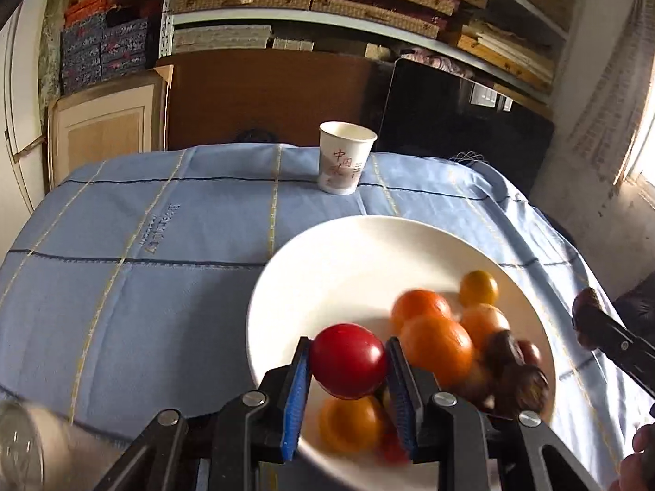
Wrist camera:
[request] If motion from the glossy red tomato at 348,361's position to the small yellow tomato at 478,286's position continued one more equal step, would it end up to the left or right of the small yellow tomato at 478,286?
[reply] right
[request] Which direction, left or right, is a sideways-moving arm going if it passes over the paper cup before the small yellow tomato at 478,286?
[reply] right
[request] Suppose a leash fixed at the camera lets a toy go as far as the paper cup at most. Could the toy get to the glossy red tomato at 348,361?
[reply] yes
